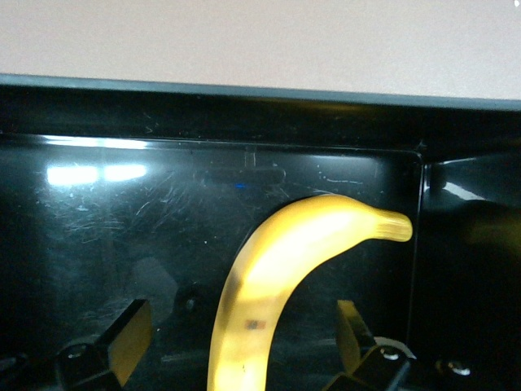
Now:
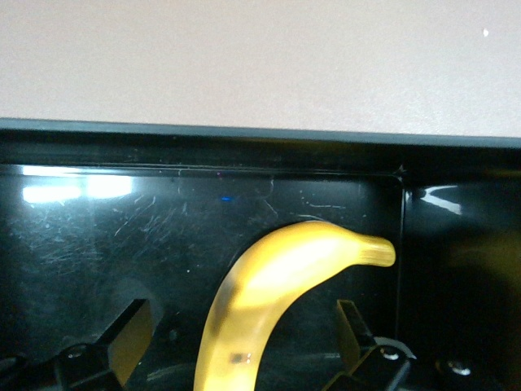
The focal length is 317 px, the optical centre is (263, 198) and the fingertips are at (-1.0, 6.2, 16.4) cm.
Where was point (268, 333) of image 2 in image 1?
[281, 305]
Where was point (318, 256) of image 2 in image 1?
[334, 228]
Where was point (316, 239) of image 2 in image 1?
[332, 212]
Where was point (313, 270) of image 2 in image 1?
[327, 243]
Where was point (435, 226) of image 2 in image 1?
[454, 202]
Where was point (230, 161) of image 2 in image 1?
[247, 133]
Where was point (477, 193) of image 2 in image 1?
[500, 166]
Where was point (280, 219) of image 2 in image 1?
[297, 193]
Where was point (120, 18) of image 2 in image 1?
out of view
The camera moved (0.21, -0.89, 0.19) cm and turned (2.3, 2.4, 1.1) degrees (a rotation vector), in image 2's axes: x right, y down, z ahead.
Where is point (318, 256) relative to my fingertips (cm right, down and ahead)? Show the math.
Match in image 1: (334, 228)
Lens distortion: small
Corrected for the turn = (334, 228) rotated by (-2.3, -2.4, -1.1) degrees = (321, 239)
Disparity in y = 239 − 256 = -17 px
Pixels from centre = 239 − 198 = 41 px
Depth = (focal length × move down − pixels from centre × move ahead) / disparity = (317 × (-0.89) − 41 × 0.19) / (-17) = (-282.13 − 7.79) / (-17) = -289.92 / (-17) = 17.1 cm
Right of the camera = (x − centre x) × depth / focal length = (318 − 263) × 17.1 / 317 = 3.0 cm
Down from the camera = (y − centre y) × depth / focal length = (256 − 198) × 17.1 / 317 = 3.1 cm
From the fingertips = (right, down, depth) − fingertips = (3.0, 3.1, 17.1) − (-1.0, 6.2, 16.4) = (4.0, -3.1, 0.7) cm
If I closed now, would that point be between the fingertips? no
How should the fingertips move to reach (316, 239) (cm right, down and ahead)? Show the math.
Match in image 1: (332, 212)
Lens distortion: small
Corrected for the turn = (332, 212) rotated by (-2.3, -2.4, -1.1) degrees = (319, 223)
Disparity in y = 223 − 239 = -16 px
Pixels from centre = 223 − 198 = 25 px
Depth = (focal length × move down − pixels from centre × move ahead) / disparity = (317 × (-0.89) − 25 × 0.19) / (-16) = (-282.13 − 4.75) / (-16) = -286.88 / (-16) = 17.9 cm
Right of the camera = (x − centre x) × depth / focal length = (316 − 263) × 17.9 / 317 = 3.0 cm
Down from the camera = (y − centre y) × depth / focal length = (239 − 198) × 17.9 / 317 = 2.3 cm
From the fingertips = (right, down, depth) − fingertips = (3.0, 2.3, 17.9) − (-1.0, 6.2, 16.4) = (4.0, -3.9, 1.5) cm
If I closed now, would that point be between the fingertips? no
